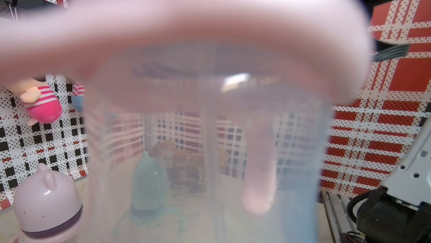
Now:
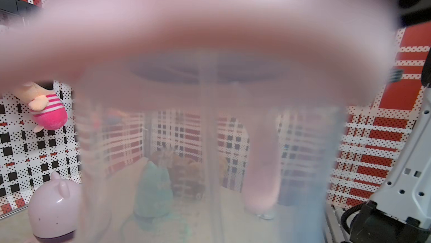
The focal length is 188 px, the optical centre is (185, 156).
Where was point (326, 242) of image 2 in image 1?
[331, 232]
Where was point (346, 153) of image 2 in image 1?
[352, 140]
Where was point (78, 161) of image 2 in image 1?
[77, 155]
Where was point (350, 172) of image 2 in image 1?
[357, 159]
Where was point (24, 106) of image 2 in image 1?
[18, 99]
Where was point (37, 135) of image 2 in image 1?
[33, 130]
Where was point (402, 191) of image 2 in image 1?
[416, 175]
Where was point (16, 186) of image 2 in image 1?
[14, 181]
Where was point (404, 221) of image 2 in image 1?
[417, 206]
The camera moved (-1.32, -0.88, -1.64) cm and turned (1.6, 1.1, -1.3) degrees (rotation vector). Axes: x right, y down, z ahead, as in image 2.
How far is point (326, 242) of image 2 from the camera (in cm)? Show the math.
In image 1: (331, 232)
Lens distortion: small, but non-square pixels can throw off triangulation
Estimated depth ≈ 44.6 cm
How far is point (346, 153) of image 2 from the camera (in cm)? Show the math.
In image 1: (352, 140)
Lens distortion: small
Without the rotation = (352, 140) rotated by (-1.6, -1.1, 1.3) degrees = (346, 149)
Parallax in y = 149 - 153 = -4 px, too small to triangulate
Estimated depth ≈ 55.4 cm
